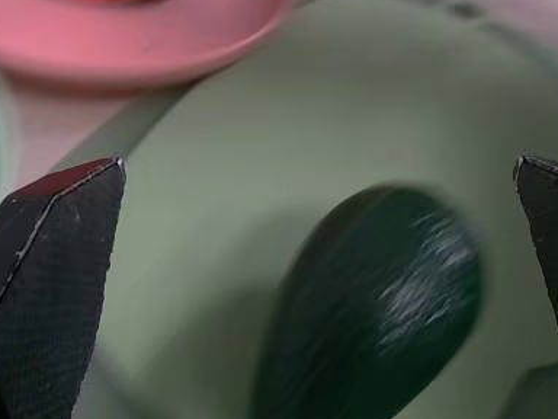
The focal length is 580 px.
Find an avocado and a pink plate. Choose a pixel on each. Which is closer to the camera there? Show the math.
Avocado: at (379, 296), depth ~ 14.6 cm
Pink plate: at (147, 37), depth ~ 27.6 cm
Comparison: 14.6 < 27.6
Closer to the camera: avocado
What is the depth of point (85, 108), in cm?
24.0
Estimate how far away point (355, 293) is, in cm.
14.7
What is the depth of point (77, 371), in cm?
7.7
